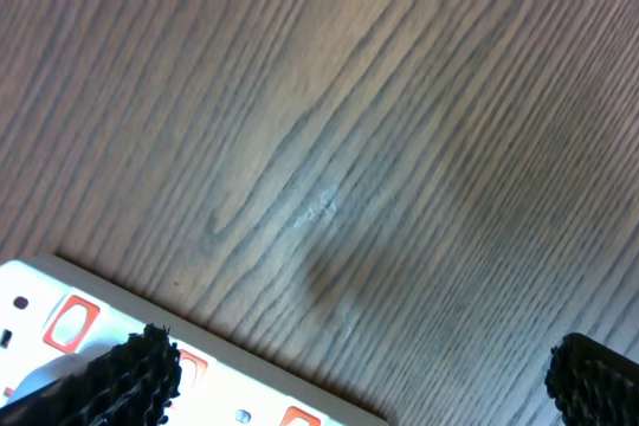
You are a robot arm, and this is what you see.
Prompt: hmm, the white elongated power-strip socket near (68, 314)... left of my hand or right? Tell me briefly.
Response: My answer: left.

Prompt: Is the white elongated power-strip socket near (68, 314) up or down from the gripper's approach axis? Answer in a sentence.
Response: Move down.

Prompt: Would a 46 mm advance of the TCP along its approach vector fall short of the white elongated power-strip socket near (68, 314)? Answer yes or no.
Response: yes

